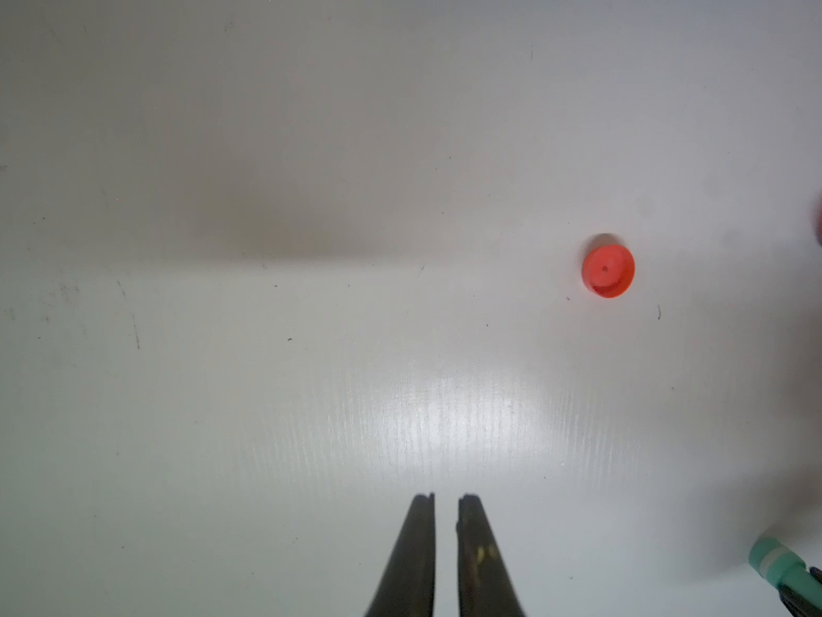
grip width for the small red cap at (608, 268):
3 cm.
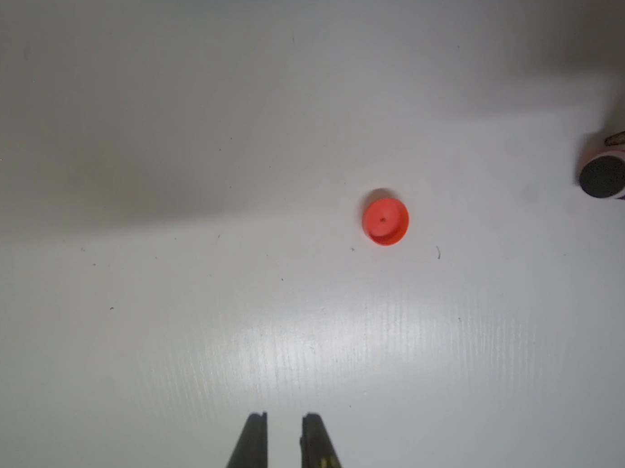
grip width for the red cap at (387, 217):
3 cm.
